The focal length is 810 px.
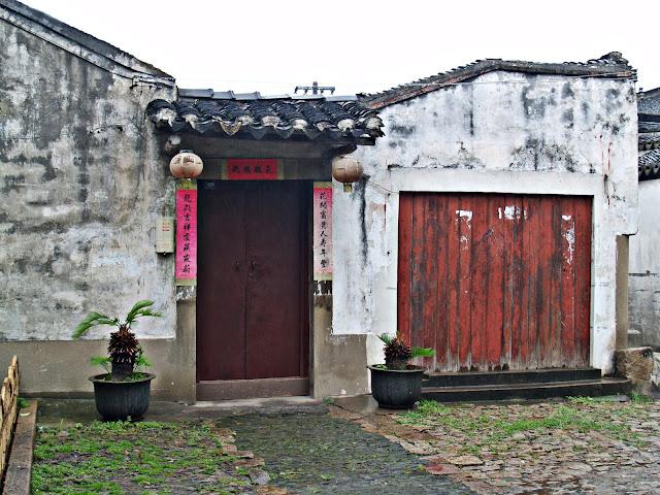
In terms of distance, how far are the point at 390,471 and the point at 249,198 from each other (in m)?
4.44

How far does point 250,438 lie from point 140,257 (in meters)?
2.69

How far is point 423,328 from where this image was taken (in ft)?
34.3

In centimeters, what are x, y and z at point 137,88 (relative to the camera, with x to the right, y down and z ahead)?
(-222, -184, 938)

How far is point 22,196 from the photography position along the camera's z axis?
914 centimetres

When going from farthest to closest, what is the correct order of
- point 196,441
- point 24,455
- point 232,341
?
point 232,341, point 196,441, point 24,455

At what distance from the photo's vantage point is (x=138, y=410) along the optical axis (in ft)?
27.8

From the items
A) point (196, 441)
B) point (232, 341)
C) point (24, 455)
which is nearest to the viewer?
point (24, 455)

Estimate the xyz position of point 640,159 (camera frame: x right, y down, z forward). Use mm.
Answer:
(5499, -1559, 14383)

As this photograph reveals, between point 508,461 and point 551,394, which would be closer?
point 508,461

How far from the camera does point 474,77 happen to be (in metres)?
10.6

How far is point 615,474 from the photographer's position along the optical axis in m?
6.81

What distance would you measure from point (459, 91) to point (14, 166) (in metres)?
5.53

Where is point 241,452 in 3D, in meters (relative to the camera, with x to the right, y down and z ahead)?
(-0.81, 1.87, 7.43)

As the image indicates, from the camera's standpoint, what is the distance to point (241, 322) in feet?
33.4

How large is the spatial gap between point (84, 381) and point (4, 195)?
227cm

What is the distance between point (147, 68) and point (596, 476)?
6.42 m

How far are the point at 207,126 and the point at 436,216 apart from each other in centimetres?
341

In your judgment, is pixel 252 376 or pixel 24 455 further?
pixel 252 376

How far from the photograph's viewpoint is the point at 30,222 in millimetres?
9156

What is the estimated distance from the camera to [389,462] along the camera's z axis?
715 centimetres

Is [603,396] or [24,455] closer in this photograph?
[24,455]

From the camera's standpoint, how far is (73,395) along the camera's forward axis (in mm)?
9172
